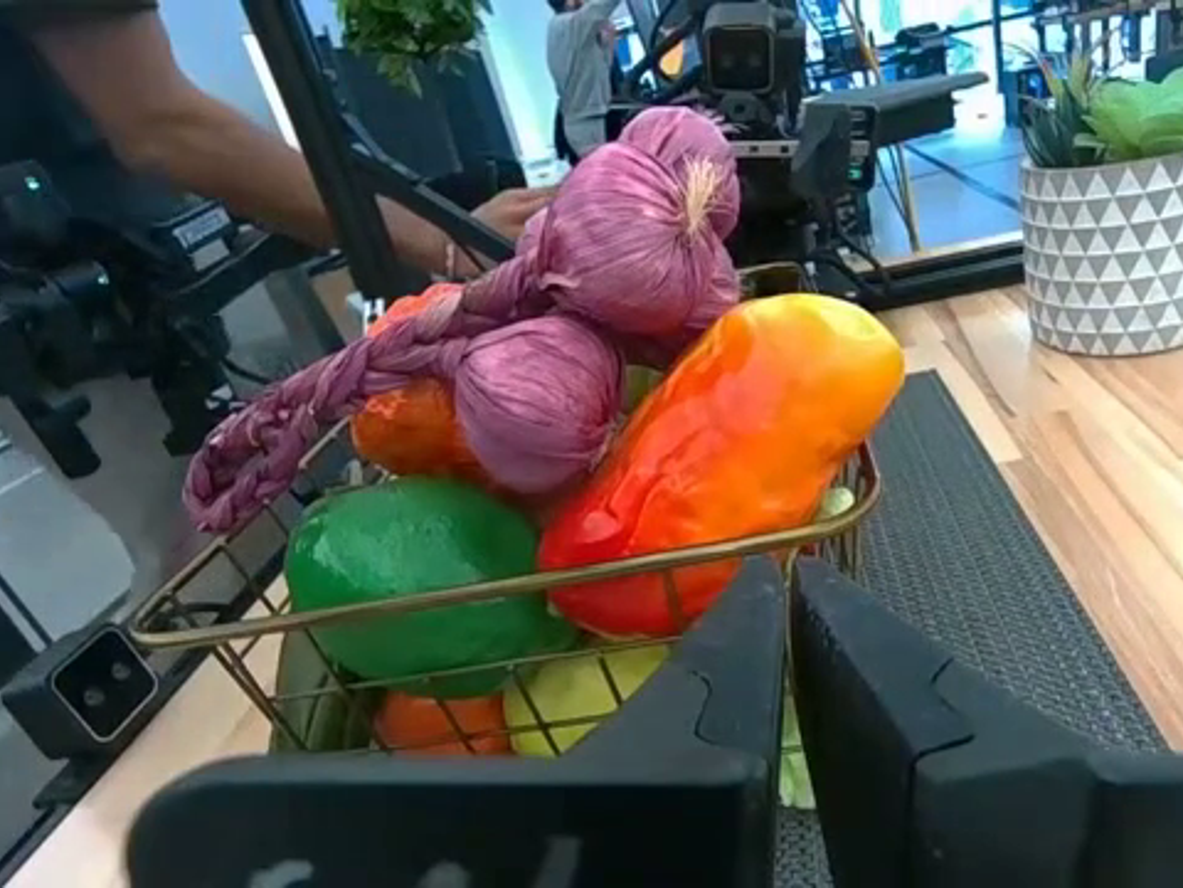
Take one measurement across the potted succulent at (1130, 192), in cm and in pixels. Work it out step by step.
Physical span ≈ 16.9 cm
Opposite edges: (1116, 354), (1141, 81)
Span in pixels = sqrt((1141 - 1116)^2 + (354 - 81)^2) = 274 px
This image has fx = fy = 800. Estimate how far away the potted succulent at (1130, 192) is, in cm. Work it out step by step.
Depth = focal length * physical span / span in pixels = 800 * 16.9 / 274 = 49.3 cm
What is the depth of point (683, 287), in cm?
22.1
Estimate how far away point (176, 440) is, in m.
0.80
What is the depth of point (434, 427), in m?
0.25
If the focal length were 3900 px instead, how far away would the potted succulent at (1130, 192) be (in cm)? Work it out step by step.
Depth = focal length * physical span / span in pixels = 3900 * 16.9 / 274 = 240.5 cm
